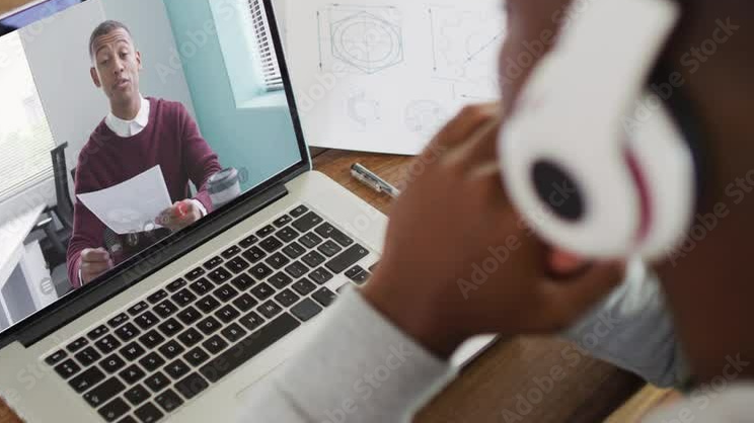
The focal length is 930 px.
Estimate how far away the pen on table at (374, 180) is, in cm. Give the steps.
Endpoints: (350, 166), (397, 197)
True size ≈ 4.9 cm
Size in pixels = √((397 − 350)² + (197 − 166)²) = 56 px
Depth = focal length × true size ÷ size in pixels = 930 × 4.9 ÷ 56 = 81.4 cm
